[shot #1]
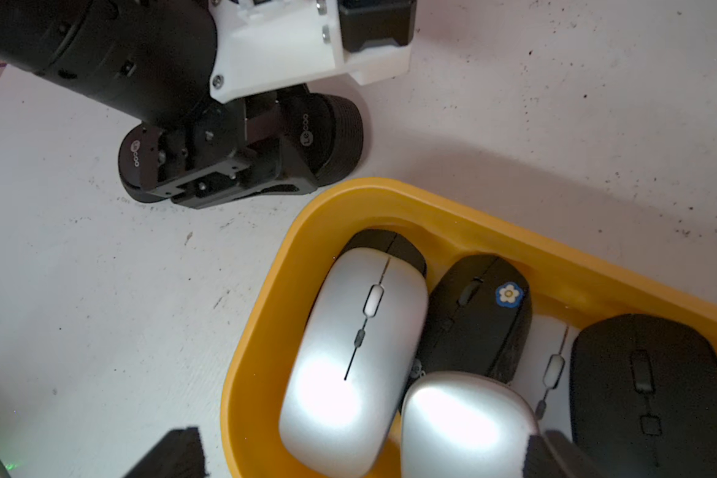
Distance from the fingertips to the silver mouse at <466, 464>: 9.6 cm.
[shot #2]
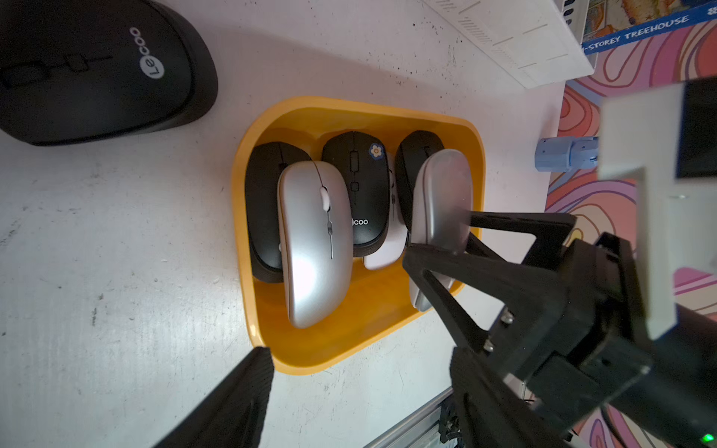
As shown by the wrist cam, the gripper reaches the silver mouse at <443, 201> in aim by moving up.
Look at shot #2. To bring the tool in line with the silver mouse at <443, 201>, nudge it right.
